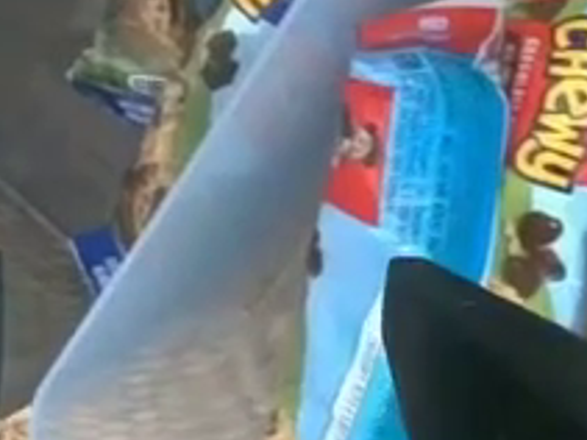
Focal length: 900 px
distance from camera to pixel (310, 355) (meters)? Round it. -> 0.21 meters, roughly.
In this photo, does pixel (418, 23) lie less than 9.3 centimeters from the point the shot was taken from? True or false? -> false
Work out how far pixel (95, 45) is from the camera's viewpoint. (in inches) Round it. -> Around 9 inches.
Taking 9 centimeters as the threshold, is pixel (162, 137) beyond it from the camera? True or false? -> true
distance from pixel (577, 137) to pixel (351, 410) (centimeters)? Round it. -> Just about 7 centimeters.
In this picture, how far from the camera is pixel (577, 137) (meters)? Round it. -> It's about 0.19 meters away.
